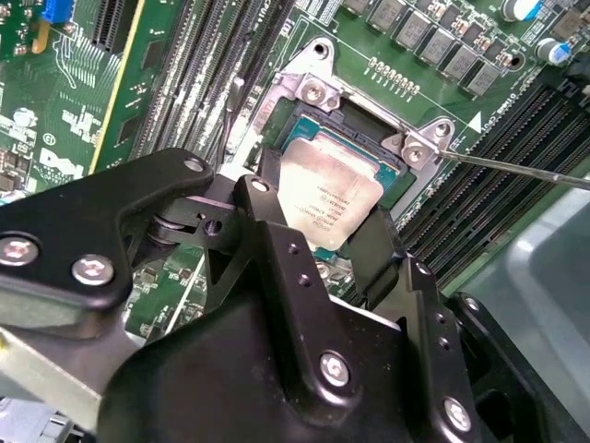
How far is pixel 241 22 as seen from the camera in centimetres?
12.7

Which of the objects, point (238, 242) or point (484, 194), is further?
point (484, 194)

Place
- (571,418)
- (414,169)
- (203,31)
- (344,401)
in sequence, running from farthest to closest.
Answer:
(414,169) → (203,31) → (571,418) → (344,401)

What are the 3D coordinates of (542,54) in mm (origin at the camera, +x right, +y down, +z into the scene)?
(86, -56, 125)

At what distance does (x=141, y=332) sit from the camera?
0.722 feet

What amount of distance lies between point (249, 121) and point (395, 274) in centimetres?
8.1

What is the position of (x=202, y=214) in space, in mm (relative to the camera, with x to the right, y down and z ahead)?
(-27, -1, 106)

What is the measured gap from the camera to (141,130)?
0.146 metres

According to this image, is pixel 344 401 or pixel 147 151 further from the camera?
pixel 147 151

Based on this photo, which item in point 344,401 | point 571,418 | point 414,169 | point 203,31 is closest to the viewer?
point 344,401

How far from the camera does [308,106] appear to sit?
0.457ft

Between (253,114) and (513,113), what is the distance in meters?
0.100

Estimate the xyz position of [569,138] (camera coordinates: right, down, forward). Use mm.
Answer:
(107, -31, 140)

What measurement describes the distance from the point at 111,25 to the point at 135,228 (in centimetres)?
7.8

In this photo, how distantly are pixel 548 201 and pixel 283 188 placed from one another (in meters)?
0.115

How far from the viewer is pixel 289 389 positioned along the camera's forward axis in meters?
0.062

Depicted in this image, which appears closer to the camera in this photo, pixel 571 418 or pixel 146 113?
pixel 571 418

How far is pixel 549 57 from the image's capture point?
12.1cm

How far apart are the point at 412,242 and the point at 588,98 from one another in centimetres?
8.4

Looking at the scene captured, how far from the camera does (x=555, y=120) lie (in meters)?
0.137

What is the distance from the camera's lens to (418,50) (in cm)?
12.4

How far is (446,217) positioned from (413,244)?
0.019 meters

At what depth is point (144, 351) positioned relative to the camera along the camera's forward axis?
6.1 cm
